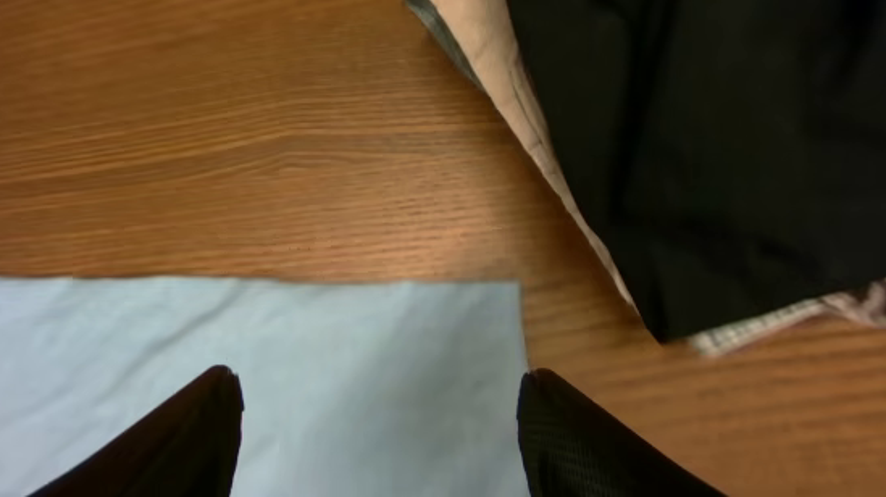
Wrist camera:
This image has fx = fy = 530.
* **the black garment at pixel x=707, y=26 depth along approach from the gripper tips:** 8.7 cm
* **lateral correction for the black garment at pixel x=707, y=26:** Right 9.5 cm
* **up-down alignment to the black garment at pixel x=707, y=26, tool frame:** Up 5.6 cm
